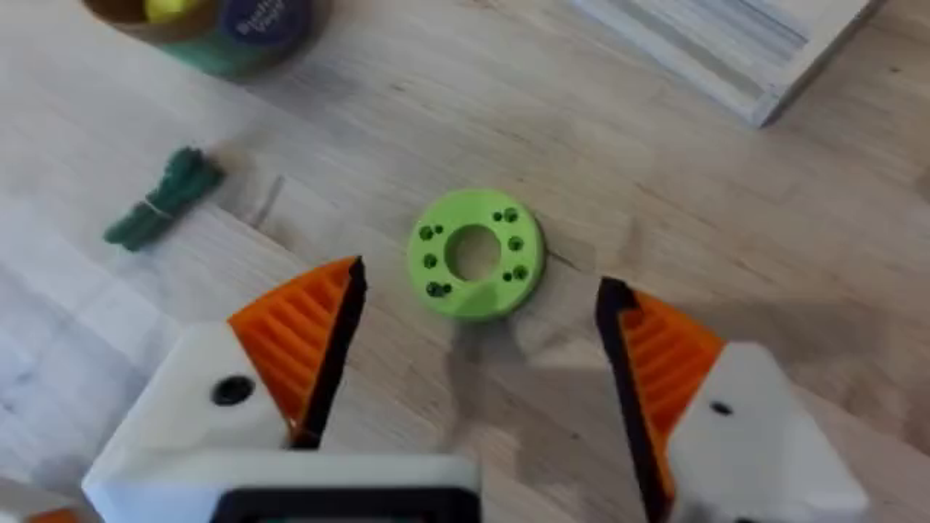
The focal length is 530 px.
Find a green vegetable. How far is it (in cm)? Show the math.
Location: (160, 196)
Edge pixels: (126, 249), (206, 157)
Size in pixels = sqrt((206 - 126)**2 + (249 - 157)**2) = 122 px
Actual size ~ 9.5 cm
Depth = focal length * actual size / size in pixels = 530 * 9.5 / 122 = 41.3 cm
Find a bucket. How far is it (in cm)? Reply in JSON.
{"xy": [218, 29], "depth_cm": 35.6}
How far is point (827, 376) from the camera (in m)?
0.306
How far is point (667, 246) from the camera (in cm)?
33.6
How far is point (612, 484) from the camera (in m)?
0.322
